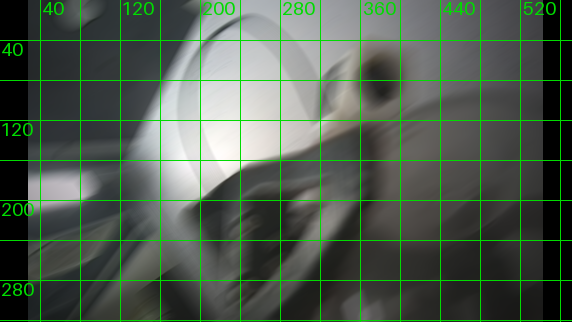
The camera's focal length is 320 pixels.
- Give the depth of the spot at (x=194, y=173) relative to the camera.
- 72.5cm
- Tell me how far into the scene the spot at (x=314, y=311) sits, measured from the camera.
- 8.1cm
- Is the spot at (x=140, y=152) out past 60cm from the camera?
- yes
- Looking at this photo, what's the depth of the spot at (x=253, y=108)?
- 64.2cm
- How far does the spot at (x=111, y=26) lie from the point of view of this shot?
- 186.3cm
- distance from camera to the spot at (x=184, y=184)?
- 74.3cm
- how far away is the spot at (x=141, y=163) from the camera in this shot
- 79.6cm
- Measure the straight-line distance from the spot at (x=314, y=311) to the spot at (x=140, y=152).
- 79.2cm
